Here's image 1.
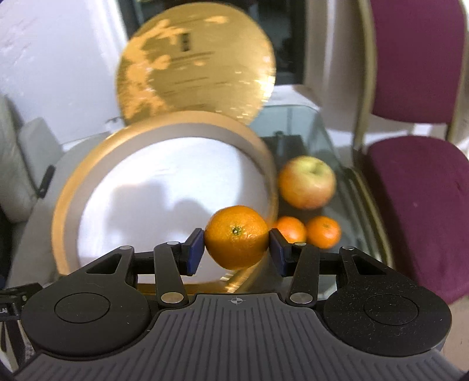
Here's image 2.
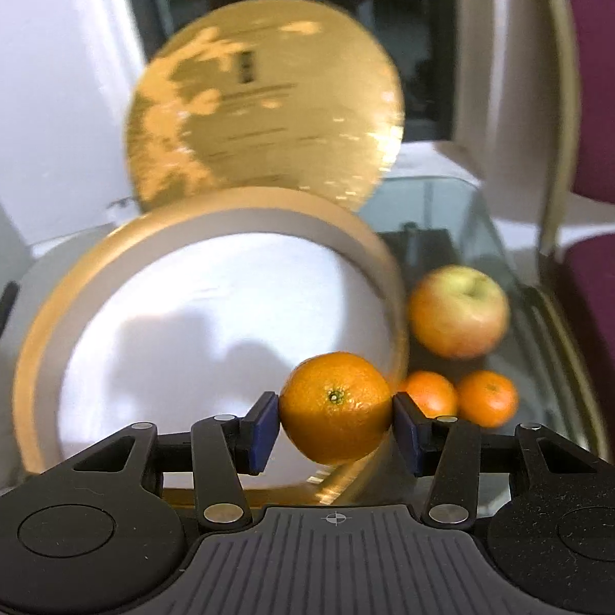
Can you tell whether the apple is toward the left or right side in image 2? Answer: right
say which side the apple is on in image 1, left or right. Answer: right
